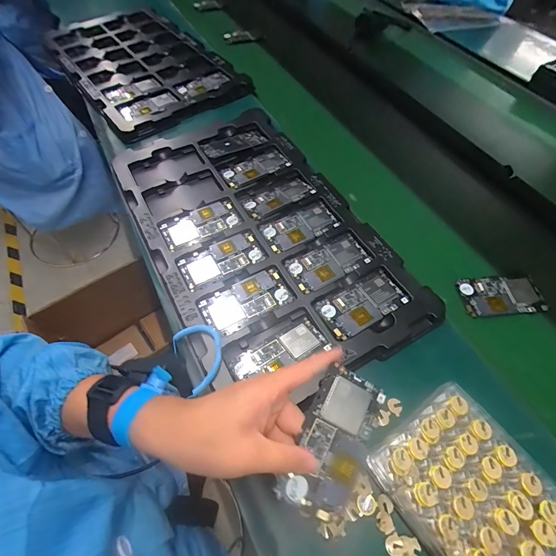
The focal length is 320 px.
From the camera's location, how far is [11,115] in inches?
33.74

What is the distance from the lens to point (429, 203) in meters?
1.015

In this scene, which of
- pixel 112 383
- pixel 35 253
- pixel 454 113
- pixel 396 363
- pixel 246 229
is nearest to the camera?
pixel 112 383

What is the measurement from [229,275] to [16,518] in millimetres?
337

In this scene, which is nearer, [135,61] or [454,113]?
[135,61]

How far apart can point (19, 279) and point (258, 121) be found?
120.7cm

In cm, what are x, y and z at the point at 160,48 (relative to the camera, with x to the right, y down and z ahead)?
(-32.5, -63.5, 89.6)

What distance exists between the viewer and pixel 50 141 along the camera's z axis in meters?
0.924

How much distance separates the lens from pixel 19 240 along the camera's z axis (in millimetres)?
1372

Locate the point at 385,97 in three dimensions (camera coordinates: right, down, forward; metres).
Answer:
(0.311, -0.519, 0.931)

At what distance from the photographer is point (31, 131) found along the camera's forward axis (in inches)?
35.82

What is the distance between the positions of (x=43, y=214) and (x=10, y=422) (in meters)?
1.010

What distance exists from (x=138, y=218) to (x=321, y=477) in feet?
1.499

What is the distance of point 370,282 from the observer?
0.476 meters

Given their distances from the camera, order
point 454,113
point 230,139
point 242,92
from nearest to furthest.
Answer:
1. point 230,139
2. point 242,92
3. point 454,113

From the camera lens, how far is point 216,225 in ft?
1.773

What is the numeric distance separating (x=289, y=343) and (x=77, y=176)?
3.154ft

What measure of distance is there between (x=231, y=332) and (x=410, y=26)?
1.132 m

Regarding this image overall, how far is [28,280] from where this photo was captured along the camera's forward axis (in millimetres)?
1297

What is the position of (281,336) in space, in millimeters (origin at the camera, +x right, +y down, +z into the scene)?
(5, 79, 438)

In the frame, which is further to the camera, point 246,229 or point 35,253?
point 35,253

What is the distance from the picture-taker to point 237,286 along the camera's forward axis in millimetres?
478

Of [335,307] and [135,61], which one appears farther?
[135,61]
